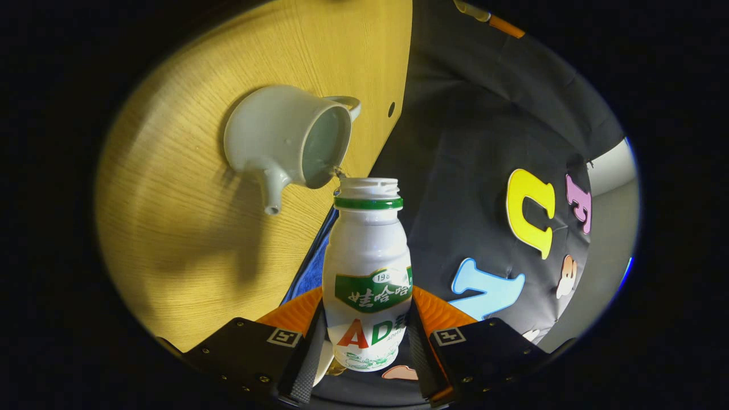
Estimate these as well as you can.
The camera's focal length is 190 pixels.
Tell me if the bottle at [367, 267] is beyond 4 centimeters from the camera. yes
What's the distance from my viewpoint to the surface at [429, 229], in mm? 467 millimeters
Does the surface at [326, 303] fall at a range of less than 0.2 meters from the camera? yes
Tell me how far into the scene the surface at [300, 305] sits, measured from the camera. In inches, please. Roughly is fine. 4 inches
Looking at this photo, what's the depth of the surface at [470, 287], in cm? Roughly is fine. 39 centimeters
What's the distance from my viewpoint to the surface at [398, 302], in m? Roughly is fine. 0.09 meters
